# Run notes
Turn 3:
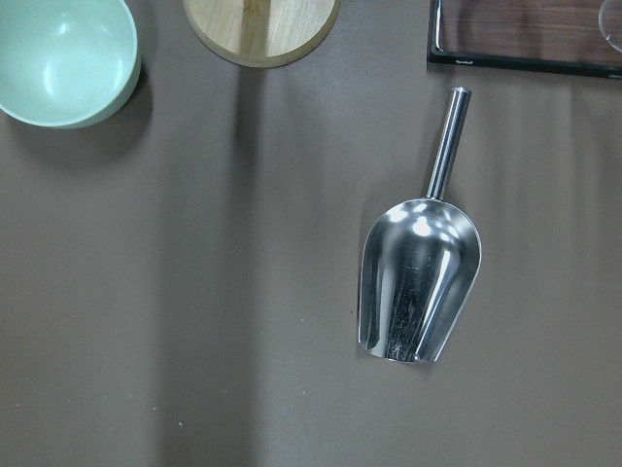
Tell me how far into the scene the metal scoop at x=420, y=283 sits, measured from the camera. approx. 38.4 centimeters
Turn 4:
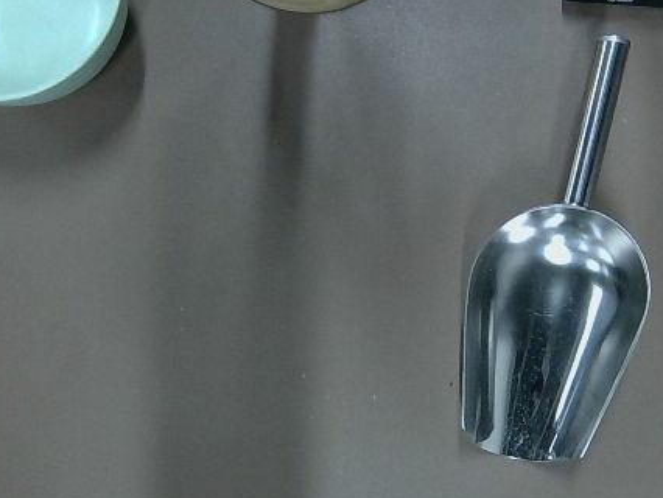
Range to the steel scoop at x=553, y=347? approx. 39.0 centimeters
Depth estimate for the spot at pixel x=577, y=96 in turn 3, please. approx. 42.5 centimeters
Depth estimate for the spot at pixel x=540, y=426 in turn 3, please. approx. 40.5 centimeters
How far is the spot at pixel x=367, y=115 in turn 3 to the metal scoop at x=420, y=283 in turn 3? approx. 16.3 centimeters
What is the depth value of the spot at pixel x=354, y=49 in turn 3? approx. 42.6 centimeters
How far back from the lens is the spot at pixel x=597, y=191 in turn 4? approx. 42.5 centimeters
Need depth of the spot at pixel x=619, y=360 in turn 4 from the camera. approx. 38.6 centimeters
